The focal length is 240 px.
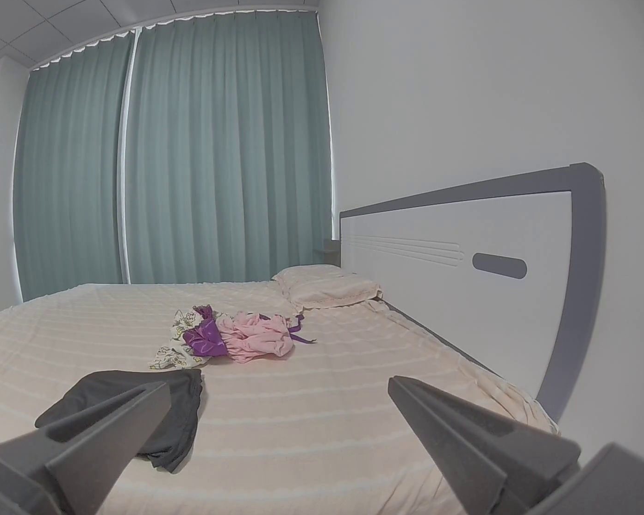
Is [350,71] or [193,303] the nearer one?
[193,303]

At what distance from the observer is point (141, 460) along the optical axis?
0.232 metres

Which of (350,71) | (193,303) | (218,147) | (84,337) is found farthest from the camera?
(218,147)

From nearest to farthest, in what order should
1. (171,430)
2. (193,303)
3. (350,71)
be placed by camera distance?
(171,430)
(193,303)
(350,71)

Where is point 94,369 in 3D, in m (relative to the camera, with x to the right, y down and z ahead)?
(-0.588, 0.302, 0.417)

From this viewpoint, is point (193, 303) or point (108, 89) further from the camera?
point (108, 89)

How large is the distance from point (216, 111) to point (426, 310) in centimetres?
202.6

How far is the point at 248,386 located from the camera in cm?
48.4

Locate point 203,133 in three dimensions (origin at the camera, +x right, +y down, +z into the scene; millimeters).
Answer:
(-928, -1031, 1667)

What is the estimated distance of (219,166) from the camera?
1734mm

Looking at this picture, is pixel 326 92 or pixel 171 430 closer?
pixel 171 430

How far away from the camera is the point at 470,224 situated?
1.902ft

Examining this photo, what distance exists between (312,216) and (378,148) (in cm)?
95.1

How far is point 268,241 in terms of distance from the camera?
1.901m

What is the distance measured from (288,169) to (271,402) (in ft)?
5.793

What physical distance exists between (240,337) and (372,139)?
3.594 ft

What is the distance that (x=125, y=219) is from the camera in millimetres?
1577

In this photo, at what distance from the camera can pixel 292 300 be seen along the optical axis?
3.340 ft

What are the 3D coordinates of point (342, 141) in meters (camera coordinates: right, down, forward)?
(0.165, -0.815, 1.638)

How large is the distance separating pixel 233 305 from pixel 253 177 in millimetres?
1161

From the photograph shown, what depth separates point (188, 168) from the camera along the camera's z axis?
1673 millimetres

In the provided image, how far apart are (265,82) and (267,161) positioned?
726mm

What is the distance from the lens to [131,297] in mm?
1075
